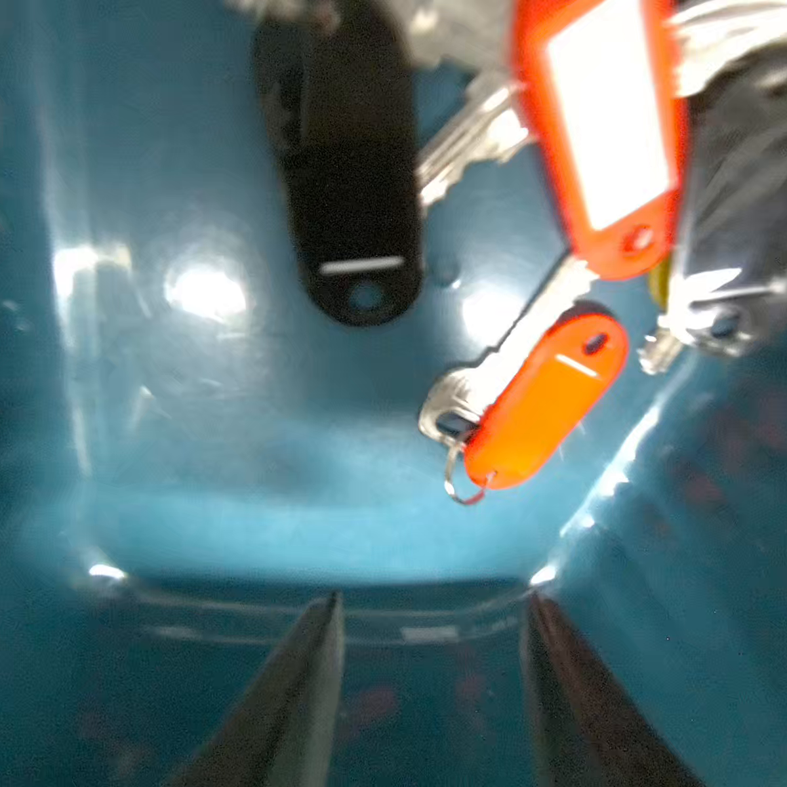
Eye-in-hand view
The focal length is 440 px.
- Along the approach direction, how far must the gripper still advance to reach the silver key at <467, 389>? Answer in a sentence.
- The forward distance from the fingertips along the gripper's axis to the silver key at <467, 389> is 2.3 cm.
- How much distance separates the camera from the small red-tagged key at <593, 50>? Answer in a sentence.
- In this image, the depth of the small red-tagged key at <593, 50> is roughly 6.3 cm.
- How far must the arm move sideways so the gripper is aligned with the small red-tagged key at <593, 50>? Answer in a sentence.
- Laterally, the small red-tagged key at <593, 50> lies away from the gripper tips by 2.4 cm to the right.
- Side offset from my fingertips to the silver key at <467, 389>? Answer in a sentence.
- The sideways correction needed to align the end effector with the silver key at <467, 389> is 1.0 cm to the right.
- wrist cam: the silver key at <467, 389> above or below the jaws' center line, how far
Answer in a sentence.
- Viewed through the wrist-mounted camera, the silver key at <467, 389> is displaced vertically from the gripper's boresight by 4.3 cm up.
